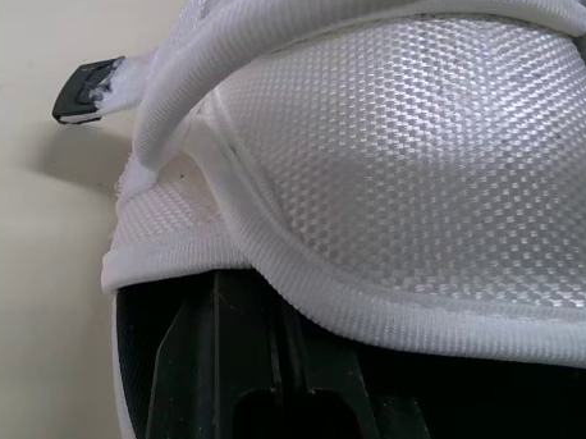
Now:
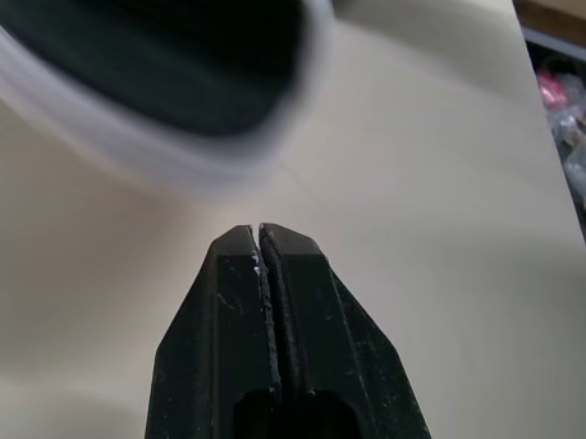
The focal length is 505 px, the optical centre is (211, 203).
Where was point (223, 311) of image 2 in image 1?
on the gripper
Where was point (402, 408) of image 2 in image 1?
on the gripper
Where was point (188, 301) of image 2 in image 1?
on the gripper
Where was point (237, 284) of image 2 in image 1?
on the gripper
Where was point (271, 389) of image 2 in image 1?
on the gripper
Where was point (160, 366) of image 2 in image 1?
on the gripper
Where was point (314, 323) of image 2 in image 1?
on the gripper
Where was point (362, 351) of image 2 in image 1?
on the gripper
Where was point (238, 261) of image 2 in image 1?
on the gripper
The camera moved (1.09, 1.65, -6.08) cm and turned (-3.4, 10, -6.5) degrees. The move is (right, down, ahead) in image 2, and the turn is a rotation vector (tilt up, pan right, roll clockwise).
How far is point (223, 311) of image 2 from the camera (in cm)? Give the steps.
Same point in image 1: it moves with the camera, so can't triangulate
Depth: about 6.7 cm
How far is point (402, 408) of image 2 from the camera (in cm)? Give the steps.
Same point in image 1: it moves with the camera, so can't triangulate
Depth: about 5.9 cm
